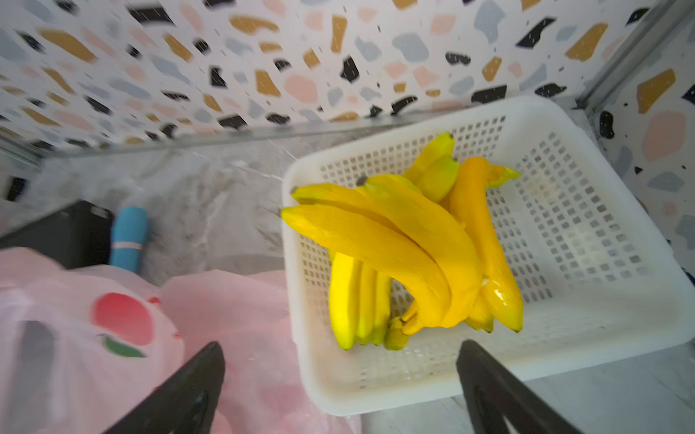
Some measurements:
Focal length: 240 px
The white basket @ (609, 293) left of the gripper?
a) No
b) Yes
a) No
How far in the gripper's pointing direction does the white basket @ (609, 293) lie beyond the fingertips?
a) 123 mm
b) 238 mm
a) 123 mm
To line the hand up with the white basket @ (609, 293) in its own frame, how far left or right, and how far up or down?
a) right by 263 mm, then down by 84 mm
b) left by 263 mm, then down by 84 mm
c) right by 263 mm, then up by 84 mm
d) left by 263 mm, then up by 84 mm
a) right by 263 mm, then down by 84 mm
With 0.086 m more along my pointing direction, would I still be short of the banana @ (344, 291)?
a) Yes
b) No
a) Yes
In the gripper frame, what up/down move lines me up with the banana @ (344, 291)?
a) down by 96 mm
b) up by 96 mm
a) down by 96 mm
